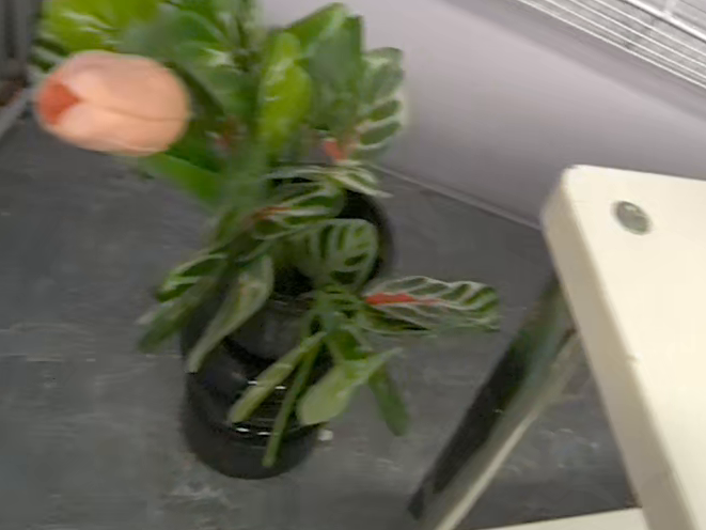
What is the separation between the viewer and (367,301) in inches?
12.00

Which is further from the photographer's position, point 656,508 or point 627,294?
point 627,294

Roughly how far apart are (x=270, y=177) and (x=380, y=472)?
28.1cm

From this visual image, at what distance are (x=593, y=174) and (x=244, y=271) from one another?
0.480 ft

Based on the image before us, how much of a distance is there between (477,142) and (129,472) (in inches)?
15.09

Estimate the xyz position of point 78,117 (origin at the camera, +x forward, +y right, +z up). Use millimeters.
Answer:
(254, -80, 44)

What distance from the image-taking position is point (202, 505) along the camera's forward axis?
0.481 metres

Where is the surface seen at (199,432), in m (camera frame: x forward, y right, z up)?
(0.475, -0.083, -0.093)

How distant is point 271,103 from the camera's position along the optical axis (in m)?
0.272

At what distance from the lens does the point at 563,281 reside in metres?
0.193

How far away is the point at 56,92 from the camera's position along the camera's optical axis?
0.833 ft

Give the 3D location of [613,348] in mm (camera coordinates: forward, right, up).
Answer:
(170, 65, -20)

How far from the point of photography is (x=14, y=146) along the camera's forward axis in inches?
24.19

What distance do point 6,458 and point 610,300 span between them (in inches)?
15.92

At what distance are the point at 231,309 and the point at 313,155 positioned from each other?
8.0 cm

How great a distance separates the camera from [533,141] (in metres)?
0.661

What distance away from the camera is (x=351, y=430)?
1.737 ft

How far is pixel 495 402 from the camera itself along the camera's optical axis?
267mm

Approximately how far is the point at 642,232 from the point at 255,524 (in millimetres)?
354
